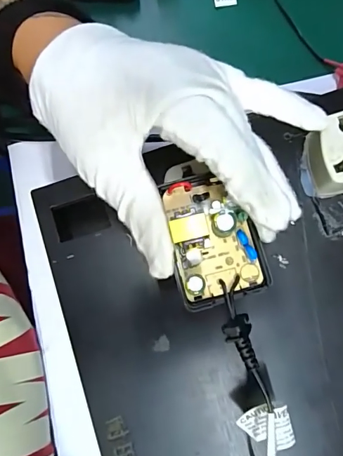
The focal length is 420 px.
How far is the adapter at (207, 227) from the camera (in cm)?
18.3
